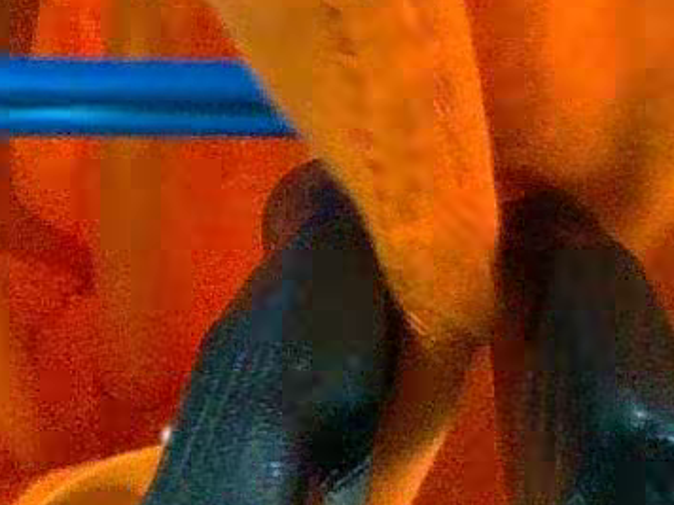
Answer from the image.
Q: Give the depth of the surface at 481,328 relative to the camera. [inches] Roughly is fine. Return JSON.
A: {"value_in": 3}
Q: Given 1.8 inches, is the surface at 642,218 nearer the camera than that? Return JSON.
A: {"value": false}
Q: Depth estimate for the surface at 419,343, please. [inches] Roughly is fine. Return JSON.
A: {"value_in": 3}
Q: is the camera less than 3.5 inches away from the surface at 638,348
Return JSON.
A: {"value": true}
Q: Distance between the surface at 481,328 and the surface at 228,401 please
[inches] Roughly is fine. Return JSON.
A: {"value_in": 1}
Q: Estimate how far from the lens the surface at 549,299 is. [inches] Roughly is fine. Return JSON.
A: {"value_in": 3}
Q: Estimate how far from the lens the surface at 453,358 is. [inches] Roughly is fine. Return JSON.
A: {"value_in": 3}
